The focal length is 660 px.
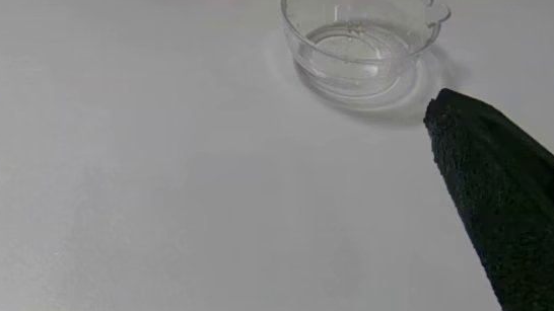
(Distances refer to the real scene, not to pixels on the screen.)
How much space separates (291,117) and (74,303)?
16.2 cm

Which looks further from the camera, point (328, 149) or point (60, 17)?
point (60, 17)

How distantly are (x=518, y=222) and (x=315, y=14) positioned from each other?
0.338 meters

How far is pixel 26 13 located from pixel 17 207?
0.155m

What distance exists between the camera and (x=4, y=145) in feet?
1.128

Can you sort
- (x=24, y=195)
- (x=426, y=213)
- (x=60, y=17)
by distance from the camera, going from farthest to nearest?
1. (x=60, y=17)
2. (x=426, y=213)
3. (x=24, y=195)

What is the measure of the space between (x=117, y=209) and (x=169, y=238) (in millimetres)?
32

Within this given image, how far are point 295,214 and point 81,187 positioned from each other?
0.111 meters

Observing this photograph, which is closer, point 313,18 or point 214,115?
point 214,115

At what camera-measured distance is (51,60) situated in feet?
1.275

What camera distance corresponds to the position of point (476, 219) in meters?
0.118

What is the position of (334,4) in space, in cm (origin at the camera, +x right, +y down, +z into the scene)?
(3.5, -9.8, 43.8)

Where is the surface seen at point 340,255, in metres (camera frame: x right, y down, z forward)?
(0.028, 0.048, 0.330)

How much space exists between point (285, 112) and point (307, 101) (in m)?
0.016

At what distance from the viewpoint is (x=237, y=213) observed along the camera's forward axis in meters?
0.338

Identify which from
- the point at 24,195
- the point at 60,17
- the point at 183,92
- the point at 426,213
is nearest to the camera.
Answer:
the point at 24,195

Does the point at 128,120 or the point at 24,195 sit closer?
the point at 24,195

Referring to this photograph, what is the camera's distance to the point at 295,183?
35.4cm

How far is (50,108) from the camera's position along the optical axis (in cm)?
36.4

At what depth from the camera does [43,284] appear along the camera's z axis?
0.972 ft

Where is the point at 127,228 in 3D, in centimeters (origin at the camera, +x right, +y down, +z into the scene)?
(-7.4, 3.7, 32.2)

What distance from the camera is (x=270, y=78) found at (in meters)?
0.399

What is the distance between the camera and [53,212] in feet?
1.054
